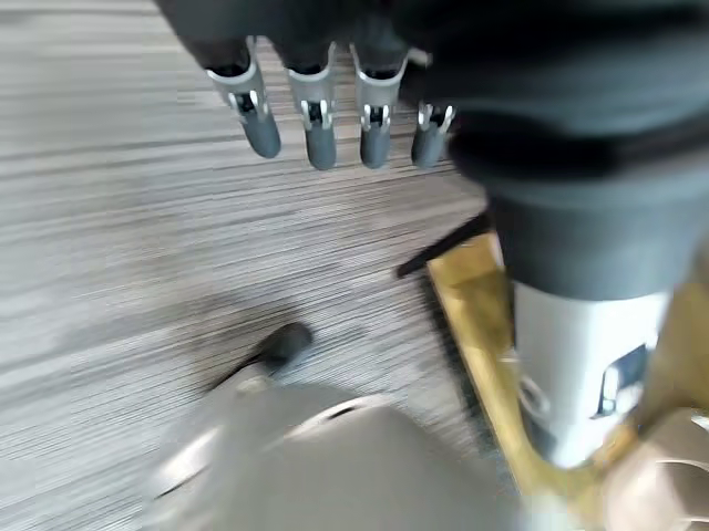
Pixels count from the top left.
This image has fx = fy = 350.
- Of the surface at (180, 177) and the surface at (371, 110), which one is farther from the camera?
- The surface at (180, 177), it's more distant.
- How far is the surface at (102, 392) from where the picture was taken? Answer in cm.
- I'd estimate 50 cm.
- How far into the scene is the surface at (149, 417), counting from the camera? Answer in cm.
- Somewhere near 51 cm.
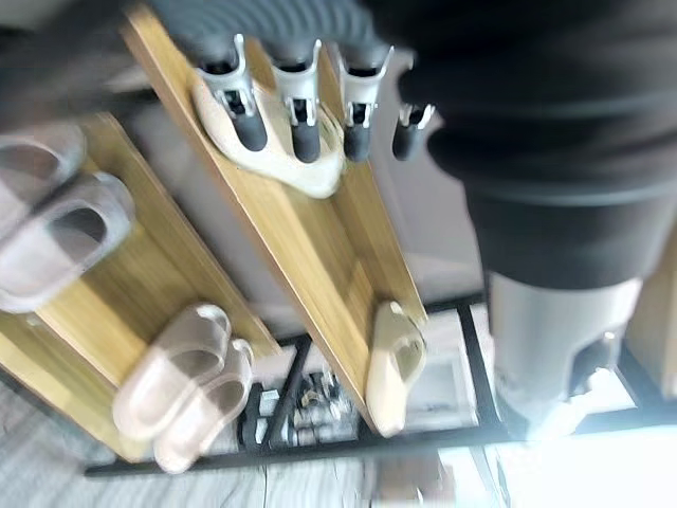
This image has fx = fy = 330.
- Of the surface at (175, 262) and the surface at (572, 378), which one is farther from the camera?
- The surface at (175, 262), it's more distant.
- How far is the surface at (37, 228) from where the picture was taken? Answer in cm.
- I'd estimate 44 cm.
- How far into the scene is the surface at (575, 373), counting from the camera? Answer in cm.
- Somewhere near 10 cm.
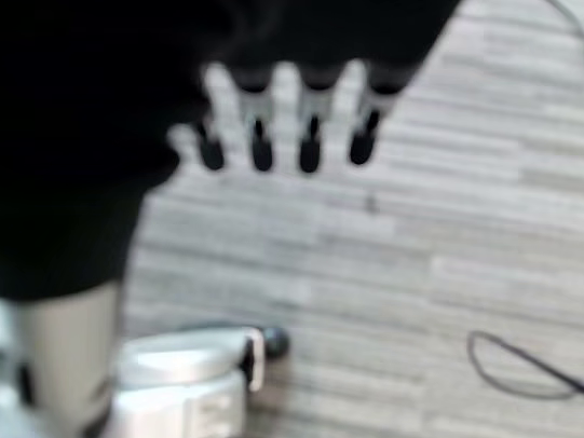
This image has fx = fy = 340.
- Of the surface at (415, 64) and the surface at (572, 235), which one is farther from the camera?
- The surface at (572, 235), it's more distant.
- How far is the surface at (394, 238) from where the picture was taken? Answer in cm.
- I'd estimate 67 cm.
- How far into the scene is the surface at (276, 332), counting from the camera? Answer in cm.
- Somewhere near 59 cm.
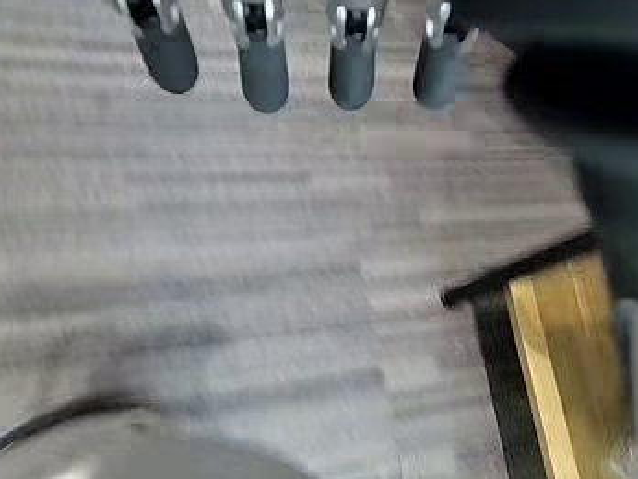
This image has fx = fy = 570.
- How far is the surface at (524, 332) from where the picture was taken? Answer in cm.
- I'd estimate 62 cm.
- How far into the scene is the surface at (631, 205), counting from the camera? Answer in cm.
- Somewhere near 8 cm.
